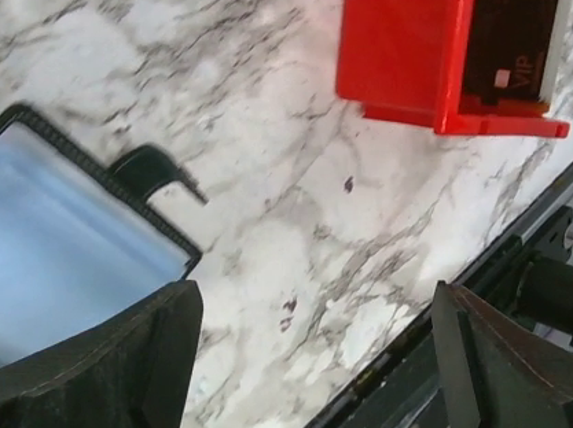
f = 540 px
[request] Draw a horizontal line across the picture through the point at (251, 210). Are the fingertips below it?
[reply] yes
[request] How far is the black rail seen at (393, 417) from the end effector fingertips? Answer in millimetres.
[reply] roughly 321 millimetres
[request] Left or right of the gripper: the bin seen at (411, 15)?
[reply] right
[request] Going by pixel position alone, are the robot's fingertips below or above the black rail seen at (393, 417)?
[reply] above
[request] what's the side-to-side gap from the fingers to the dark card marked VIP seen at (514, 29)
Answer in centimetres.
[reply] right 12.0 centimetres
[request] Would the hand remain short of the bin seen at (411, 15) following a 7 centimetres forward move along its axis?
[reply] yes
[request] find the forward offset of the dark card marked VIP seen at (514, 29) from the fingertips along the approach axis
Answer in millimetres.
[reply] roughly 240 millimetres
